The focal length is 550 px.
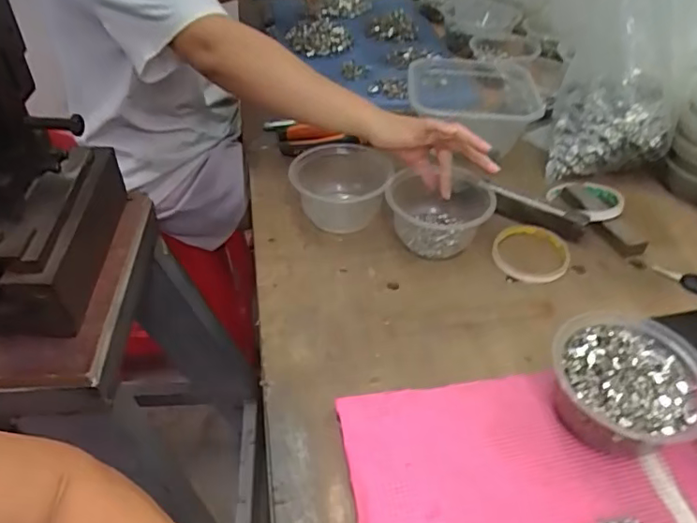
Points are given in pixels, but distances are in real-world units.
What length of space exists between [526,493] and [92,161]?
572 millimetres

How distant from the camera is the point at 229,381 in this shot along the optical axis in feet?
3.693

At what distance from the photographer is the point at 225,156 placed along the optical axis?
38.91 inches

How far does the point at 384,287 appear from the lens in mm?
560

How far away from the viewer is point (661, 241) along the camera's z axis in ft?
2.034

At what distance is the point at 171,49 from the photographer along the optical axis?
0.704m

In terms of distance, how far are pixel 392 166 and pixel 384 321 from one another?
0.215 meters

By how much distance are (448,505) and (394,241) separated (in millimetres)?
292

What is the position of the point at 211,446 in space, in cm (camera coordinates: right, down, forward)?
(-30.3, 40.8, 120.7)

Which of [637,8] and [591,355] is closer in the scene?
[591,355]

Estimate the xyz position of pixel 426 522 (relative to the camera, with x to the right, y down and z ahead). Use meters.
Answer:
(0.055, 0.182, 0.381)

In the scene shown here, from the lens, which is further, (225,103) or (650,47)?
(225,103)

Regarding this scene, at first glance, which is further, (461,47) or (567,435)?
(461,47)

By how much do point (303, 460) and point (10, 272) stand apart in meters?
0.323

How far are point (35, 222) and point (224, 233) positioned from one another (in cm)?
47.6

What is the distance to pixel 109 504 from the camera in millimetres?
326

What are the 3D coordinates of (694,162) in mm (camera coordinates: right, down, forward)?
(421, -120, 665)

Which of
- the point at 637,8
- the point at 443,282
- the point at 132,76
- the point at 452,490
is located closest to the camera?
the point at 452,490

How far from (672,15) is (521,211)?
0.997ft

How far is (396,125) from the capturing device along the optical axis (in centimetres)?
66.3

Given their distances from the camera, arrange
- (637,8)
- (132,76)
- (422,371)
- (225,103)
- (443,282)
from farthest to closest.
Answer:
(225,103), (132,76), (637,8), (443,282), (422,371)

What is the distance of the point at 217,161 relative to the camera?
97.8cm

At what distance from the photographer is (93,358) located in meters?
0.531
